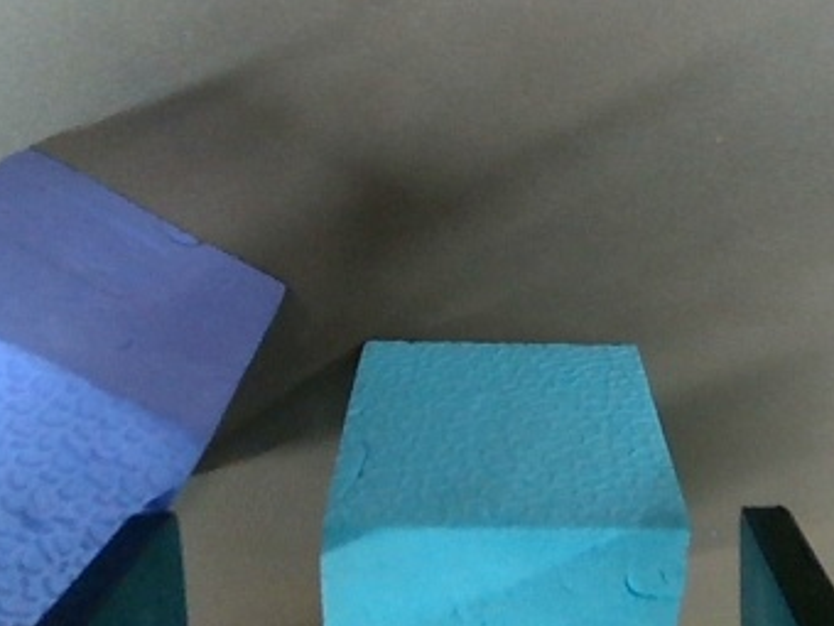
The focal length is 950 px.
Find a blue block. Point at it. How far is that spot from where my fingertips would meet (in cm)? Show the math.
Where the fingertips would meet: pixel (463, 524), depth ≈ 16.4 cm
Blue block: pixel (506, 529), depth ≈ 14.7 cm
Ahead = object depth − fingertip depth = 14.7 − 16.4 = -1.7 cm
Right of the fingertips ≈ 0.8 cm
Down from the fingertips ≈ -0.5 cm
Straight-line distance = √(ahead² + right² + down²) = √((-1.7)² + 0.8² + (-0.5)²) = 1.9 cm
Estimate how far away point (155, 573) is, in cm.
13.9
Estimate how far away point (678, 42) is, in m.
0.18
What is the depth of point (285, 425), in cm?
20.7
